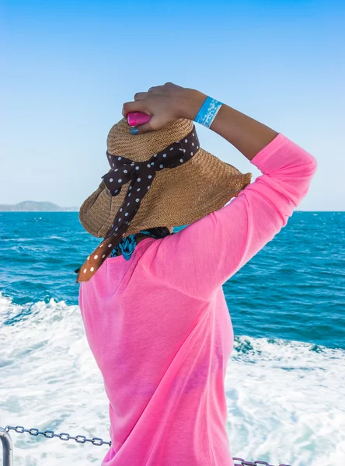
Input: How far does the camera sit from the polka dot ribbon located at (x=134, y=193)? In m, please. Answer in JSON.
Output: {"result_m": 1.40}
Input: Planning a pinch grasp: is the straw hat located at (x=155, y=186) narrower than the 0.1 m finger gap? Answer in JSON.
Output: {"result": false}
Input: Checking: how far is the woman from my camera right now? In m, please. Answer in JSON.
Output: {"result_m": 1.30}
